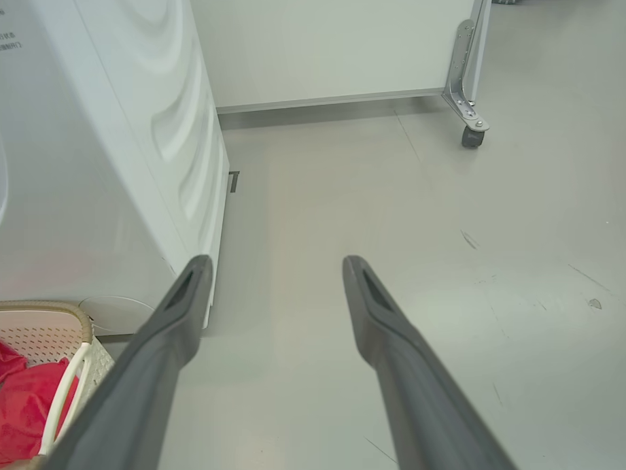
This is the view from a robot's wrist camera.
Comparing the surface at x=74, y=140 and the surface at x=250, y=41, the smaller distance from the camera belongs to the surface at x=74, y=140.
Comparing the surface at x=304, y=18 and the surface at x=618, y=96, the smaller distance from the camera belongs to the surface at x=304, y=18.
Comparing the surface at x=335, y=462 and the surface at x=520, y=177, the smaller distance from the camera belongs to the surface at x=335, y=462.
